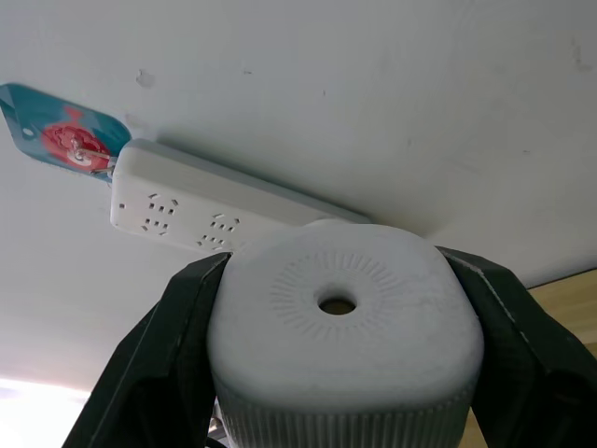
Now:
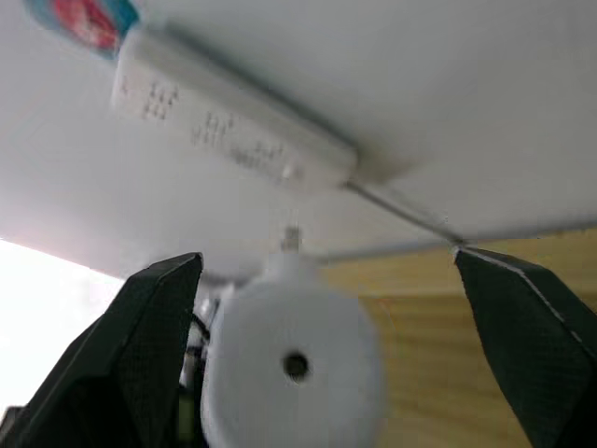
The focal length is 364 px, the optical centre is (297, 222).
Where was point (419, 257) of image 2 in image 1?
hidden
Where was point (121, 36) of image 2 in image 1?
[116, 156]
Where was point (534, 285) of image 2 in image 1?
on the gripper
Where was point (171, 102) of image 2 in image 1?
[172, 209]
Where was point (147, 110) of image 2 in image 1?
[147, 222]
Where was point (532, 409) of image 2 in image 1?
on the gripper
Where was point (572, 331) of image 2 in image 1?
on the gripper
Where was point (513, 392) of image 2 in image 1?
on the gripper
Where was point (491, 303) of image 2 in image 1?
on the gripper
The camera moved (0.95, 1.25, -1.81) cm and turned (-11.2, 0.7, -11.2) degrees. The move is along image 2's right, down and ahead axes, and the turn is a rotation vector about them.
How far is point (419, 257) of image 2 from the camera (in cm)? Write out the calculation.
In image 1: hidden, so can't triangulate
Depth ≈ 43.8 cm
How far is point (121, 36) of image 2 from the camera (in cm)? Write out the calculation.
In image 1: (116, 156)
Lens distortion: small
With the camera's turn undone = (116, 156) rotated by (11.2, -0.7, 11.2) degrees = (123, 41)
Shift in y = 41 - 36 = 5 px, too small to triangulate
Depth ≈ 23.2 cm
